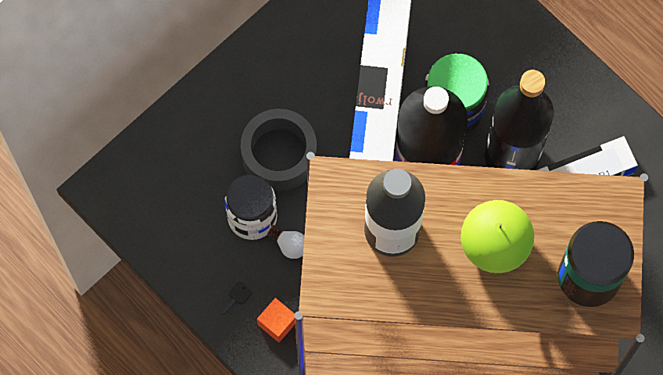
Looking at this photo, what's the depth of the point at (441,373)?
About 2.69m.
From this vantage point, how far off is the point at (305,137)?
About 2.74m.
distance from camera to the can @ (596,263)?
About 2.23m.
Checking: how far is the box @ (381,80) from my camera right now?
About 2.61m.
Quick one: the point at (405,371) or the bottle @ (394,212), which is farther out from the camera?
The point at (405,371).
Let me know the depth of the cube @ (277,319).
About 2.68m.
Work out how much farther the point at (658,244) lies from the camera than the point at (618,300) does.
About 0.42m.
Can you estimate how far the bottle @ (394,212) is from the can @ (596,263)?
About 0.23m.
